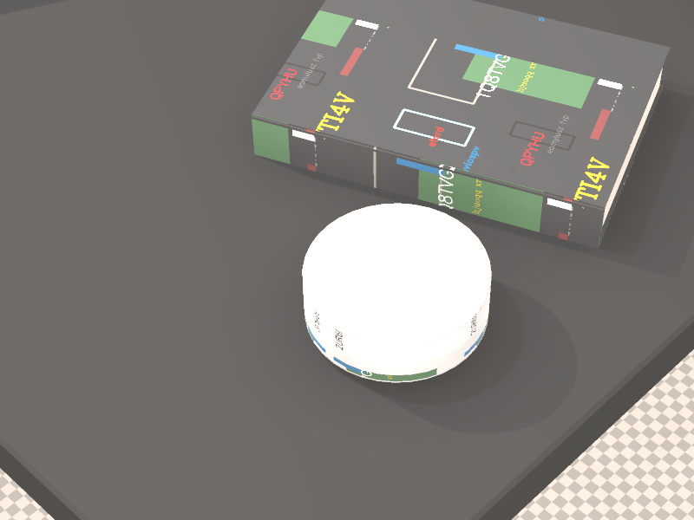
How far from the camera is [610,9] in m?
0.885

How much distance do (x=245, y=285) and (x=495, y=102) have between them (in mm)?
158

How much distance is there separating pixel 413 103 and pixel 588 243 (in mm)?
113

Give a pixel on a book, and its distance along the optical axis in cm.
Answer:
[467, 109], 79.2 cm

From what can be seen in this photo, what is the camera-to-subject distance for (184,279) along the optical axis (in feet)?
2.481

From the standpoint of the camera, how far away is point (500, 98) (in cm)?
79.7

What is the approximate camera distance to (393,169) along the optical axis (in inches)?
30.72

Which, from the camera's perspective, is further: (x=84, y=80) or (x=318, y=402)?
(x=84, y=80)

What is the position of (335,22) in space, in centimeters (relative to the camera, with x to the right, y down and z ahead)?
(-0.6, -12.5, 83.9)

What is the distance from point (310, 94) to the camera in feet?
2.628

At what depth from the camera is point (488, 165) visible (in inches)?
30.12

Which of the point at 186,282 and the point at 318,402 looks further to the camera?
the point at 186,282

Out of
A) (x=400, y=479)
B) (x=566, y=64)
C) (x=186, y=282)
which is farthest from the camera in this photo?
(x=566, y=64)

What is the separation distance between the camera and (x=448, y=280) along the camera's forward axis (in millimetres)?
706

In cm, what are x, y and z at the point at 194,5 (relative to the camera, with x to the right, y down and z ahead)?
(-8.6, -14.3, 89.4)

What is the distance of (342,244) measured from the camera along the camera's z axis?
0.722 m

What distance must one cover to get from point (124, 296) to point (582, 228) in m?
0.220

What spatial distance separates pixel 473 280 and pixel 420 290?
24 mm
